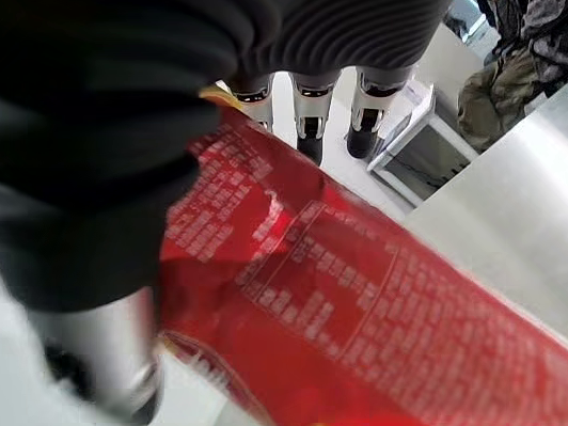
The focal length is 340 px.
Prompt: Could you tell me how far apart the spot at (x=191, y=288) and the spot at (x=334, y=27) really are? Roughly is fine.
Response: 63 mm

Prompt: Could you tell me how far apart the spot at (x=467, y=363) and the spot at (x=359, y=243) really are? Roughly is fine.
Response: 32 mm

Prompt: Could you tell me how far apart the spot at (x=555, y=282) and the spot at (x=337, y=398) really are? Roughly is fine.
Response: 233 mm

Prompt: delta depth the spot at (x=555, y=282) vs the spot at (x=337, y=398)? Roughly is fine.
Response: 158 mm behind.

Prompt: The spot at (x=334, y=27) — depth? Roughly is fine.
Response: Its depth is about 70 mm.

Prompt: In this picture, how far from the camera is the spot at (x=539, y=365)? Roughly is fine.
Response: Maybe 68 mm.

